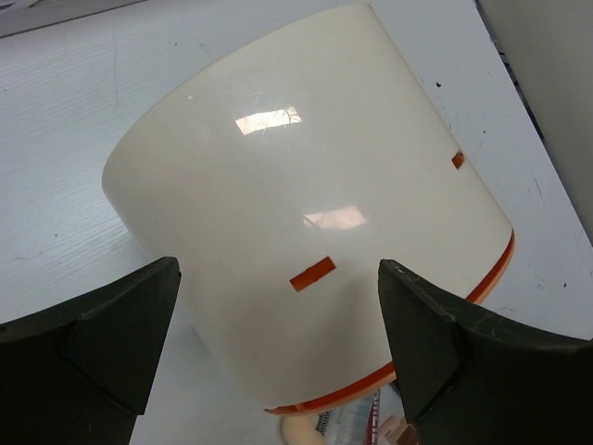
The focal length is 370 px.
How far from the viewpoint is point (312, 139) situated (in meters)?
0.173

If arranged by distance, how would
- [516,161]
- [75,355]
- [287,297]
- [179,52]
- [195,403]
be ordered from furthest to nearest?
1. [516,161]
2. [179,52]
3. [195,403]
4. [287,297]
5. [75,355]

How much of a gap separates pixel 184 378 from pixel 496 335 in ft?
1.183

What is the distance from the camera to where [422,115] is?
0.638 feet

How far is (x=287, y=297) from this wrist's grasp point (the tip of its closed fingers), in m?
0.025

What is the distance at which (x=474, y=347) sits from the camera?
7.2 cm

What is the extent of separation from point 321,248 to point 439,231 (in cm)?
6.5

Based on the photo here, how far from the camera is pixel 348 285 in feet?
0.548

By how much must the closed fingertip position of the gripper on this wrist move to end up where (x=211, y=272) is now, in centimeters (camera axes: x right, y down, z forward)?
(-3.1, 0.5, 2.0)

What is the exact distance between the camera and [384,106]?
0.186 metres

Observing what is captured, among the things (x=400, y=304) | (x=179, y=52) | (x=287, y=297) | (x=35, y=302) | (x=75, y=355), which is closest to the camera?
(x=75, y=355)

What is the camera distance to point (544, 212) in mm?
576

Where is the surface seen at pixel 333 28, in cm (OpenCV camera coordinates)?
(2.2, -10.0, 18.2)

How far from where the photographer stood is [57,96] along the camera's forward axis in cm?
36.3

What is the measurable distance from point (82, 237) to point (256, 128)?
0.271 metres

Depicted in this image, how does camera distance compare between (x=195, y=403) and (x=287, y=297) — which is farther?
(x=195, y=403)

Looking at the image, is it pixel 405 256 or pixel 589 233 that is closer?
pixel 405 256

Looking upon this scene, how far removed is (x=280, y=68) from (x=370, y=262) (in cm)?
10.1

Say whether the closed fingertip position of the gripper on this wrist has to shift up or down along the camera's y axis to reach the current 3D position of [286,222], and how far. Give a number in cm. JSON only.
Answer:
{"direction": "up", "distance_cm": 1.9}

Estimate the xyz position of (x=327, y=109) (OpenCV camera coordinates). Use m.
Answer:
(0.018, -0.056, 0.177)

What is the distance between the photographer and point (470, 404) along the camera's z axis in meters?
0.074

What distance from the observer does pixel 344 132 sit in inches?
6.98

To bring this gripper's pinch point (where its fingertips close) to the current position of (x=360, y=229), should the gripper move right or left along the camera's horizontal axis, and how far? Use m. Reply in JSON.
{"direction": "right", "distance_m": 0.038}

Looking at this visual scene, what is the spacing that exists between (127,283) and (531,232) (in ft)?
2.032

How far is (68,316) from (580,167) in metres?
0.795

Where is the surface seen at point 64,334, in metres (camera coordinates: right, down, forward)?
(-0.048, 0.023, 0.076)

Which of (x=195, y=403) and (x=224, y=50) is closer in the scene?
(x=195, y=403)
